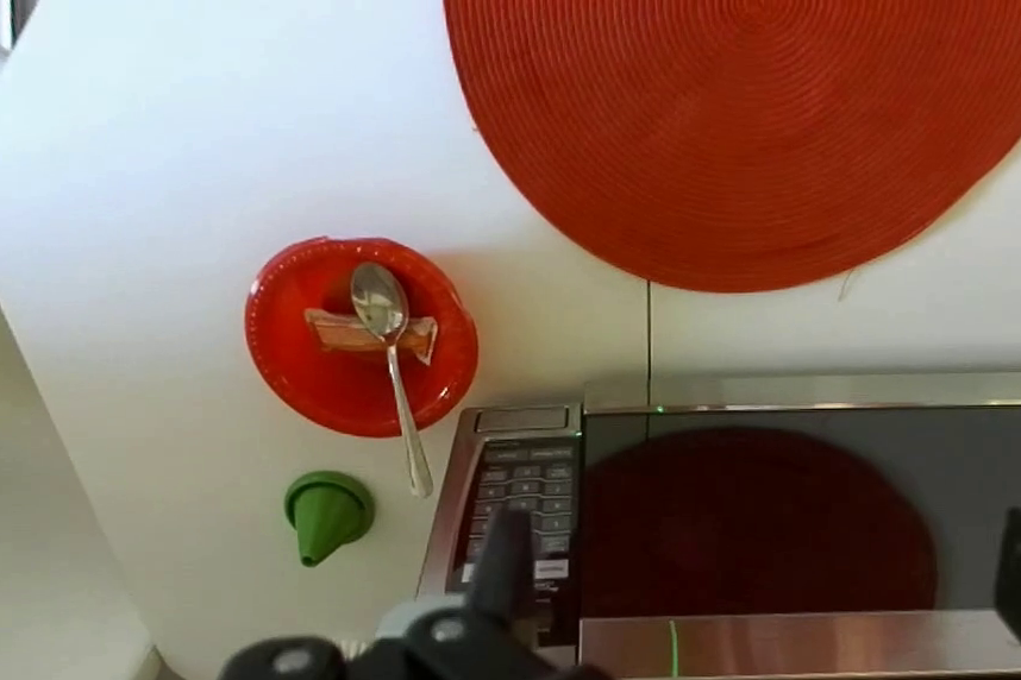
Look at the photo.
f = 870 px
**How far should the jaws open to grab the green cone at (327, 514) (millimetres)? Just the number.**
66

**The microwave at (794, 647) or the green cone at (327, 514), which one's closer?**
microwave

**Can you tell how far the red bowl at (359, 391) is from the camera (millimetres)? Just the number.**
618

